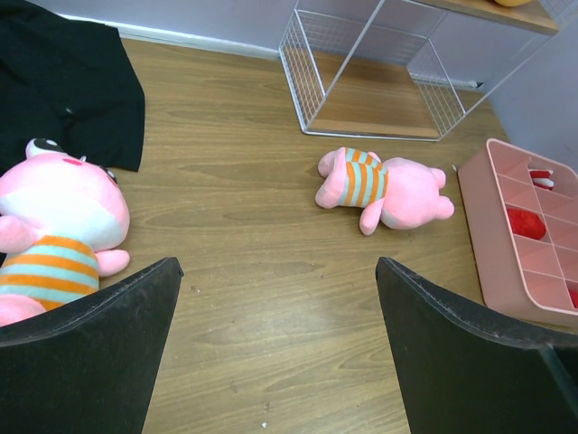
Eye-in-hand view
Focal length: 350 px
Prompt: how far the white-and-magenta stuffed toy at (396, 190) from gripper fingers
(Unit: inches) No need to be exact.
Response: 15 inches

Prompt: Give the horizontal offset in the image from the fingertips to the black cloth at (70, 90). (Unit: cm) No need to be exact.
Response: left: 28 centimetres

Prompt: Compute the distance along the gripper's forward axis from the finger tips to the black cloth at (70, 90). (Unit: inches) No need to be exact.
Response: 13 inches

